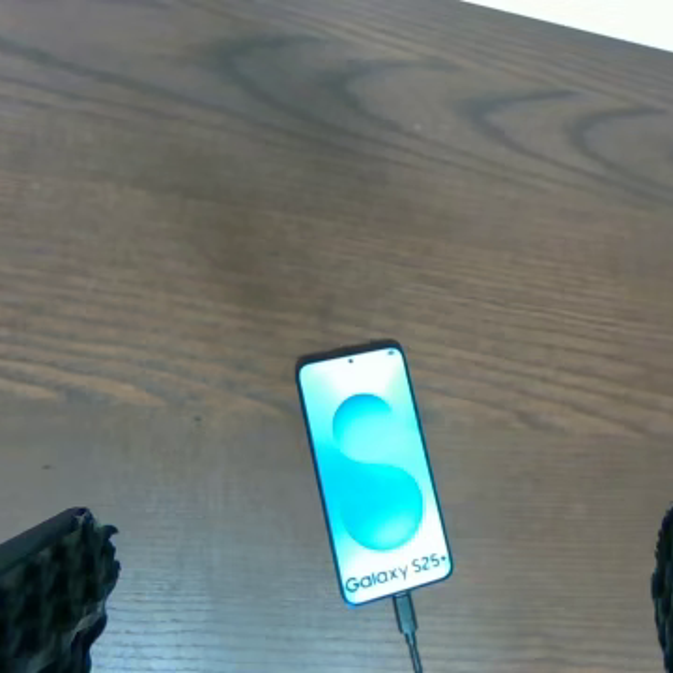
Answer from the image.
If the end effector travels 15 cm straight along where it's pointed, does it stop short of the phone at (378, 496)? (yes/no) yes
How far does the phone at (378, 496) sit to either side of the jaws? left: 0.7 cm
